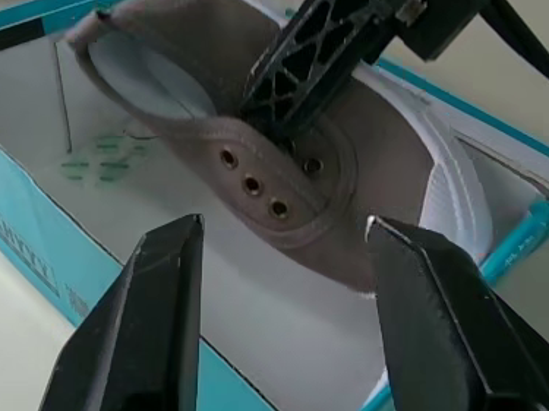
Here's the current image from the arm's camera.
Estimate the distance from the camera to the spot at column 303, row 195. Answer in millimetres.
Answer: 197 millimetres
Estimate depth: the spot at column 35, row 325. Answer in millimetres.
Answer: 242 millimetres
Give me the direct distance from the spot at column 35, row 325 to the spot at column 524, row 170. Answer in millimetres.
Answer: 209 millimetres
Which is more close to camera, the spot at column 338, row 400 or the spot at column 316, row 201?
Answer: The spot at column 316, row 201
Depth reading at the spot at column 419, row 21? Answer in millimetres.
Answer: 178 millimetres
depth of the spot at column 148, row 247
Answer in millimetres.
Answer: 84 millimetres
Let me know whether the spot at column 524, row 170 is farther from the camera than 100 millimetres.
Answer: Yes
What's the spatial distance between the spot at column 338, row 400 and the spot at column 419, row 21? Answer in millimetres.
Answer: 145 millimetres
